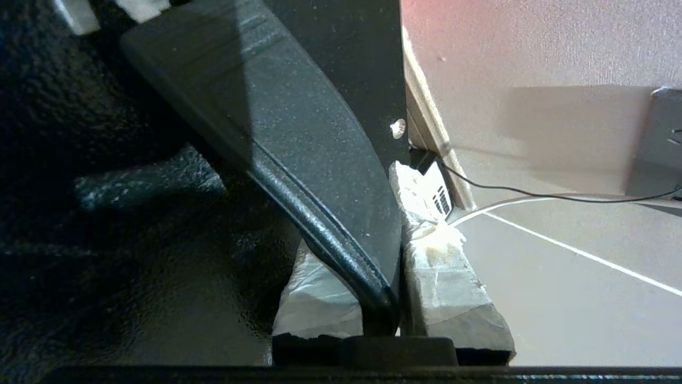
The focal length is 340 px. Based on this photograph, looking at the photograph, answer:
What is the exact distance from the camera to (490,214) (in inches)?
26.40

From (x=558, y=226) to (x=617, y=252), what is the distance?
0.269ft

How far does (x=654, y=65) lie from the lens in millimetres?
256

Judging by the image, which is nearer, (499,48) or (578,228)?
(499,48)

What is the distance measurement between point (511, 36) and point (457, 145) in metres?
0.226

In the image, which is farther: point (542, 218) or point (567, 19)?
point (542, 218)

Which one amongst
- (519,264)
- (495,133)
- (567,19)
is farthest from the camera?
(519,264)

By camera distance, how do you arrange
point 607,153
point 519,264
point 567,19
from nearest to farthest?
point 567,19, point 607,153, point 519,264

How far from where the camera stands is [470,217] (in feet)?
2.281

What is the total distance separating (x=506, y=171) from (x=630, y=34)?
0.270m

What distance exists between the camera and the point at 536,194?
502 millimetres

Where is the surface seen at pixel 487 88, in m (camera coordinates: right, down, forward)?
(0.163, -0.118, 0.388)

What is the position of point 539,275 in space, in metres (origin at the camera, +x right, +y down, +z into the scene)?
(0.334, 0.142, 0.578)

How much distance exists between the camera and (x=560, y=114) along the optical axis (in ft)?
1.151

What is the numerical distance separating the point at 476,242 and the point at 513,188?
17.1 cm

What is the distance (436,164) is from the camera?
587 mm

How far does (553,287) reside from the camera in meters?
0.558

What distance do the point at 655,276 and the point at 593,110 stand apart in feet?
1.087

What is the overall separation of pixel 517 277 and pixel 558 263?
69mm

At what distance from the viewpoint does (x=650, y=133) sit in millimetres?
302

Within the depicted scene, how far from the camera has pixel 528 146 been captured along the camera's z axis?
1.392 feet

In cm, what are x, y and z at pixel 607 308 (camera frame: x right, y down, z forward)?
(39.7, 17.5, 50.8)
